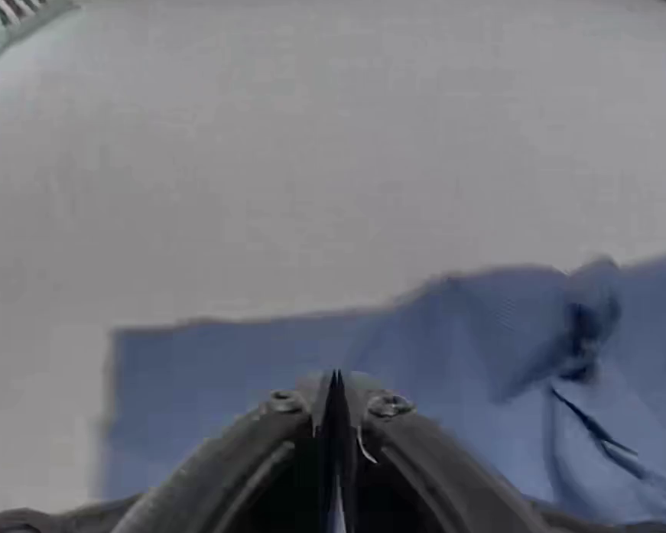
Between pixel (623, 176) and pixel (76, 209), how far is it? Use a full sentence. Taking depth into account, pixel (76, 209) and pixel (623, 176) are 370 mm apart.
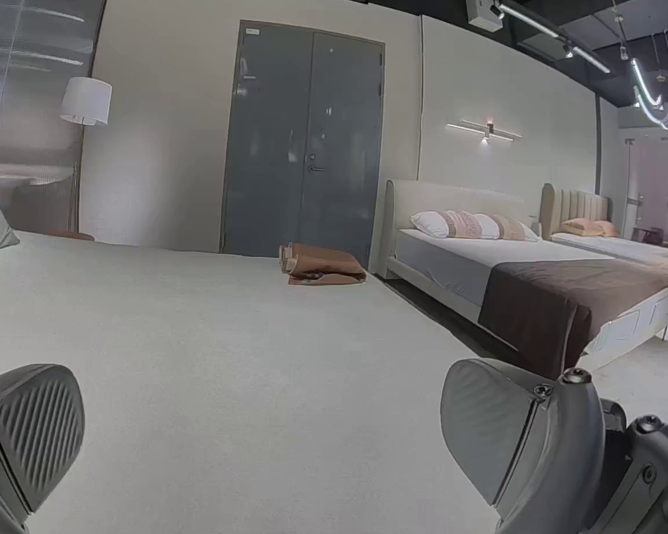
Between pixel (434, 406) and pixel (369, 81), how far is it? Use a full sentence. Taking depth into account, pixel (369, 81) and pixel (434, 406) are 3067 mm apart.
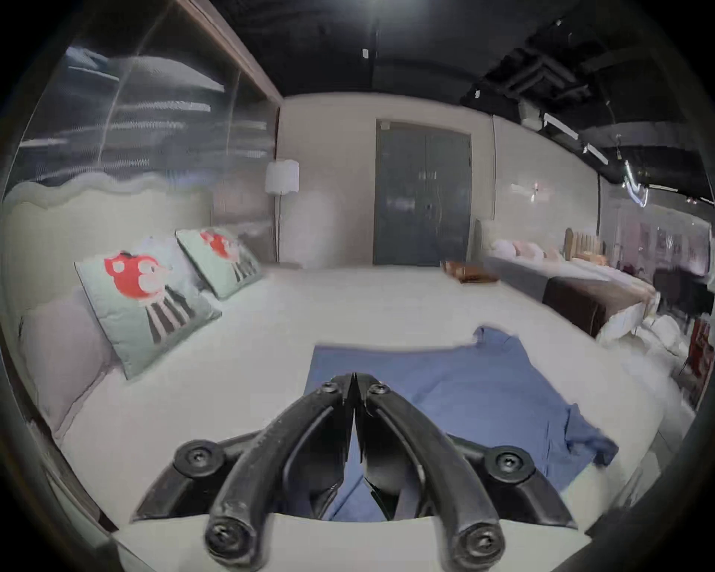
Between pixel (237, 330) and pixel (429, 129), how far is it? Use a full sentence. Taking depth into account, pixel (429, 129) and pixel (237, 330) are 3302 mm apart.
